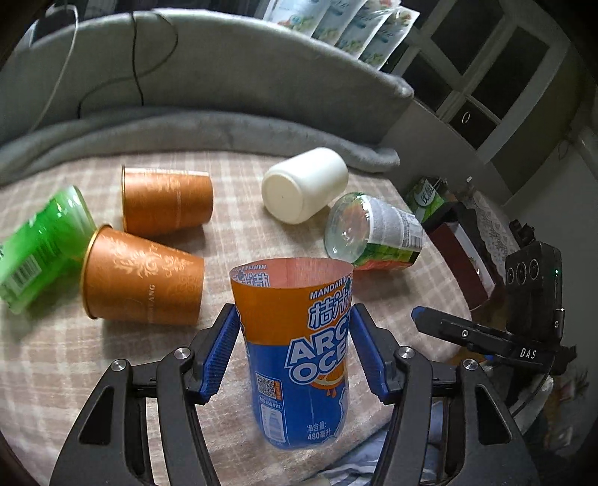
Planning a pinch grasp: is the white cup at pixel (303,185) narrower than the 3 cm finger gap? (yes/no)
No

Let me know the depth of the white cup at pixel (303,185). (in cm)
22.6 cm

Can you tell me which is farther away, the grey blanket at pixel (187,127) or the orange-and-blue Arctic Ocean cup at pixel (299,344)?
The grey blanket

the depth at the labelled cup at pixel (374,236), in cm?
21.0 cm

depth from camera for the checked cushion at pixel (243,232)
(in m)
0.245 m

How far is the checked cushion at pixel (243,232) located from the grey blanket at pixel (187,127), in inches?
6.7 in

